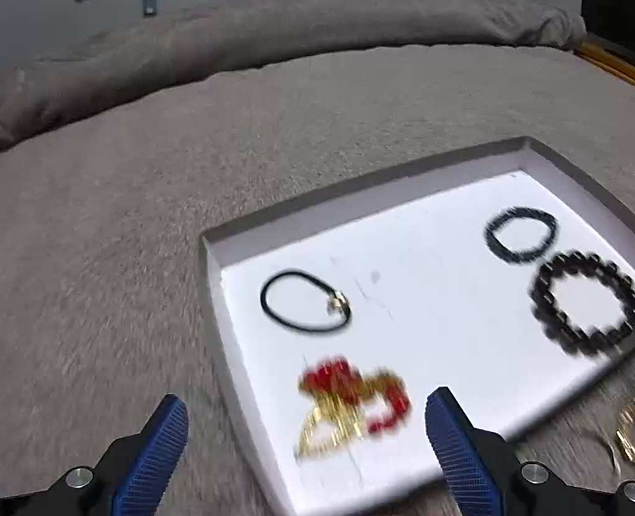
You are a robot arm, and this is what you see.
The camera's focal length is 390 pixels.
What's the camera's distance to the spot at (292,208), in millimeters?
259 millimeters
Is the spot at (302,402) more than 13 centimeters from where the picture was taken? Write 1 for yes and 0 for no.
1
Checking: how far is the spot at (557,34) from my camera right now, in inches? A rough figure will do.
28 inches
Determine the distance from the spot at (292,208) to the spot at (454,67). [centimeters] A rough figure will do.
49 centimeters
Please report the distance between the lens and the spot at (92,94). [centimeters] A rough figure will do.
58 centimeters
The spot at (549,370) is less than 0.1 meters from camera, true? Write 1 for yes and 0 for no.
0
